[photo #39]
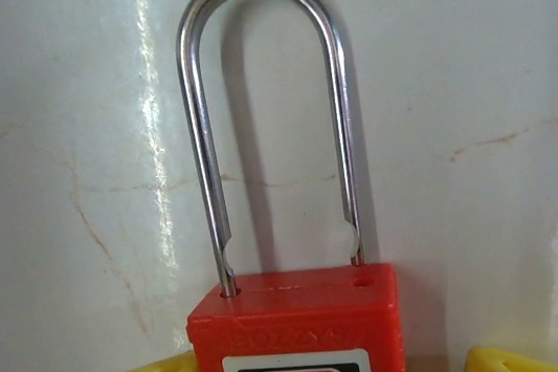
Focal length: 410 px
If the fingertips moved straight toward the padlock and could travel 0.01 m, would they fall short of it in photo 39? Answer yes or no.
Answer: Yes.
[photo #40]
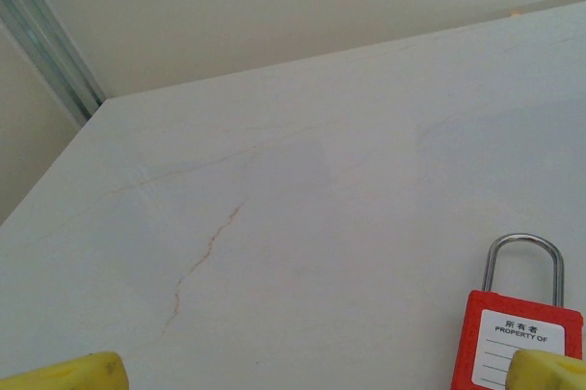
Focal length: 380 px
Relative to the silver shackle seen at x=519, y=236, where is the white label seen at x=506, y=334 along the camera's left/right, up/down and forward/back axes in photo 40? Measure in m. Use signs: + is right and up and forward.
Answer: (-0.028, -0.035, -0.043)
